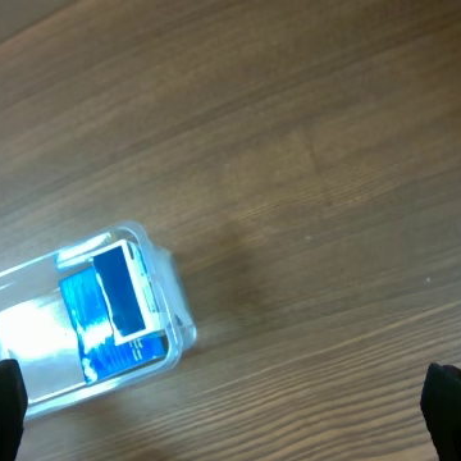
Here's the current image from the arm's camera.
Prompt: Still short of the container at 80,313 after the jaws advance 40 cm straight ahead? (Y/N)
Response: N

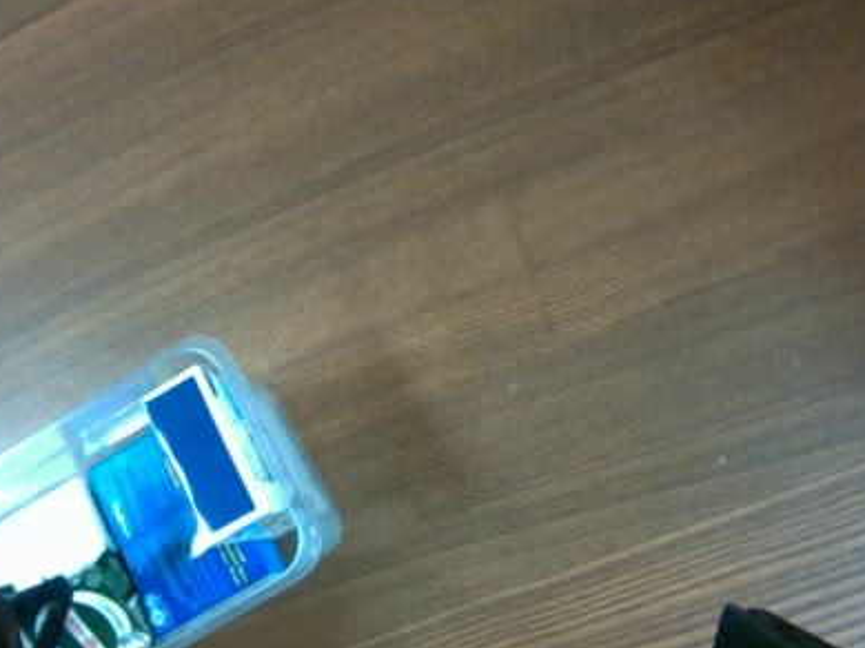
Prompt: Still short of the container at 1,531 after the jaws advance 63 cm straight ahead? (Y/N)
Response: N

